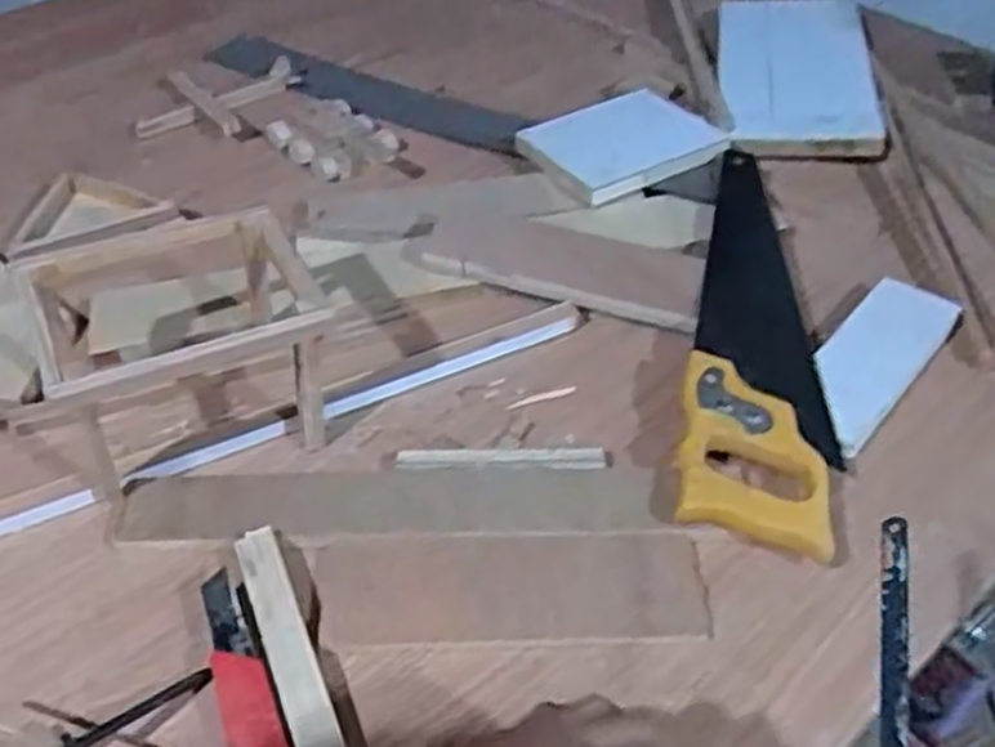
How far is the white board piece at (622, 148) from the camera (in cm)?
89.6
